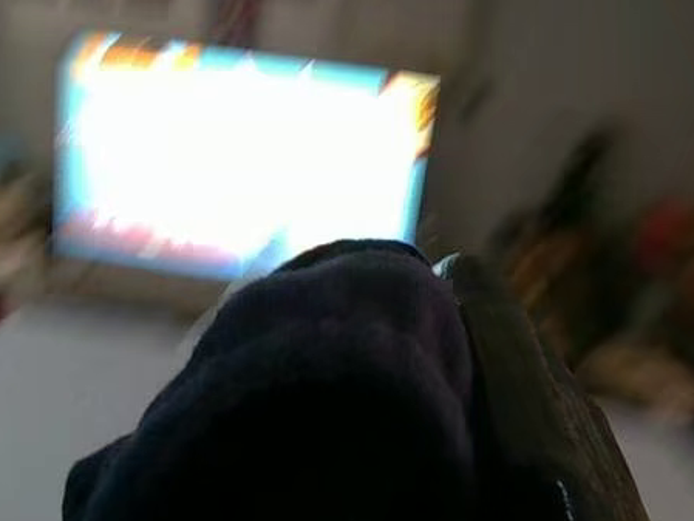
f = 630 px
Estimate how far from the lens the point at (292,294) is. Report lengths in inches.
2.6 in
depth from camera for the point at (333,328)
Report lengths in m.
0.061 m
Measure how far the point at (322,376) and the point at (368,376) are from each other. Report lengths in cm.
0.4 cm
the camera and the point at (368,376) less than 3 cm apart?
no
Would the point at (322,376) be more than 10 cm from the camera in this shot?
no
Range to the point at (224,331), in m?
0.067 m
